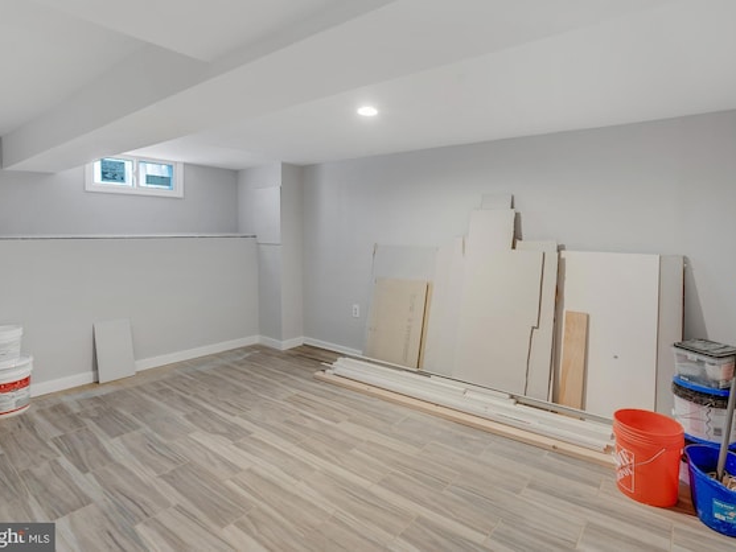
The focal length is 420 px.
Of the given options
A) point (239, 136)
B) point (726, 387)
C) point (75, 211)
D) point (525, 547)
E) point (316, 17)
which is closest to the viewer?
point (316, 17)

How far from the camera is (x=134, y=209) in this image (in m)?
4.73

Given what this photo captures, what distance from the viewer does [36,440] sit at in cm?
291

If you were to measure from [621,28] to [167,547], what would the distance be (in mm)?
2904

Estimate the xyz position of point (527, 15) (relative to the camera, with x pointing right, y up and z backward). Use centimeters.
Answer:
(46, 76, -118)

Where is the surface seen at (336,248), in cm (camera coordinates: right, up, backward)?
(-36, 32, -484)

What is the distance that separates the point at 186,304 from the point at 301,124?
2.55 m

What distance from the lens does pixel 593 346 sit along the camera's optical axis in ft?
9.86

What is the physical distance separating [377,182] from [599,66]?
265 centimetres

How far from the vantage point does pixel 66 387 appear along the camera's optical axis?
386 cm

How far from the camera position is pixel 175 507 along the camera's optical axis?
7.13 feet

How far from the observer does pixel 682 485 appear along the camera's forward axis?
2.26 m

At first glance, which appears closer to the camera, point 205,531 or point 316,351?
point 205,531

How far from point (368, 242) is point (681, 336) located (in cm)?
291

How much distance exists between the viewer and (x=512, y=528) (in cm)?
197

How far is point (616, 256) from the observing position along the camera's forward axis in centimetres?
295

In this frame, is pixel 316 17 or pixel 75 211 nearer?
pixel 316 17

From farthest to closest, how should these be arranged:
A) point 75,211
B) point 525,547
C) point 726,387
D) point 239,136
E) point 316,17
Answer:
1. point 75,211
2. point 239,136
3. point 726,387
4. point 525,547
5. point 316,17

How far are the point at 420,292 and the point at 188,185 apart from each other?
3.13m

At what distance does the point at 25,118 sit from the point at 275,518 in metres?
3.49

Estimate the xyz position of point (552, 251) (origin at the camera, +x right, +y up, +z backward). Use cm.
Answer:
(148, 20, -325)

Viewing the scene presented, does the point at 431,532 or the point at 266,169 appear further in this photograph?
the point at 266,169

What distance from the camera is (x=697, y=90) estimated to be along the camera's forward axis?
2.22 m
